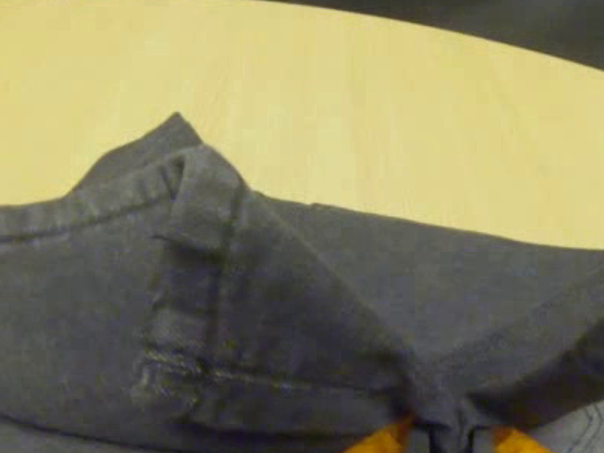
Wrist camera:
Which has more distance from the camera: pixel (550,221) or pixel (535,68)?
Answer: Pixel (535,68) is deeper.
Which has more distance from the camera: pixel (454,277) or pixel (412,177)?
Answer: Pixel (412,177) is deeper.
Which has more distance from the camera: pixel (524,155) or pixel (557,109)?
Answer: Pixel (557,109) is deeper.
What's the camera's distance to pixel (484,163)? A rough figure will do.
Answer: It's roughly 39 centimetres from the lens.
